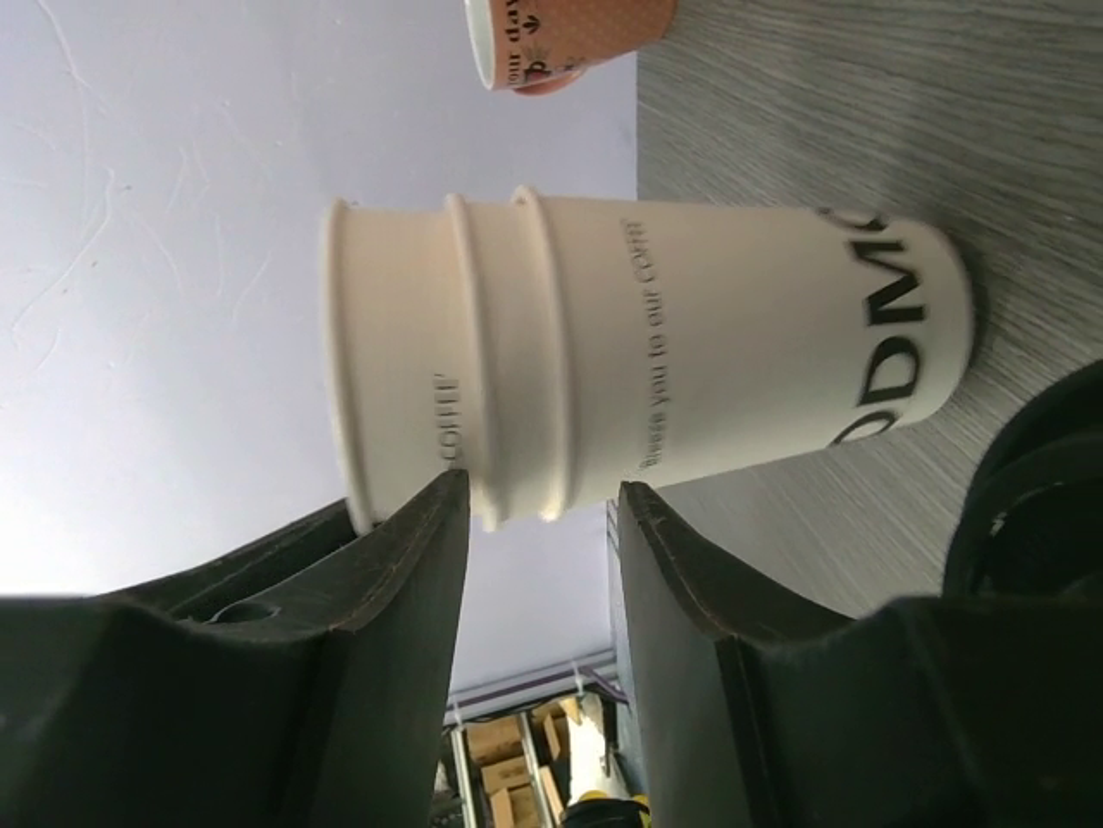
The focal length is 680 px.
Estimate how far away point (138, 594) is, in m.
0.138
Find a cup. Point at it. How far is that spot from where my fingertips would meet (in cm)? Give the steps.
Where the fingertips would meet: pixel (541, 494), depth ≈ 14.9 cm
Cup: pixel (560, 349), depth ≈ 14.0 cm
Forward = object depth − fingertip depth = 14.0 − 14.9 = -0.9 cm
Right of the fingertips ≈ 0.4 cm
Down from the fingertips ≈ -3.1 cm
Total distance = √(forward² + right² + down²) = √((-0.9)² + 0.4² + (-3.1)²) = 3.3 cm
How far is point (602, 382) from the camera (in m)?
0.145
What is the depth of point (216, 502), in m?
0.551
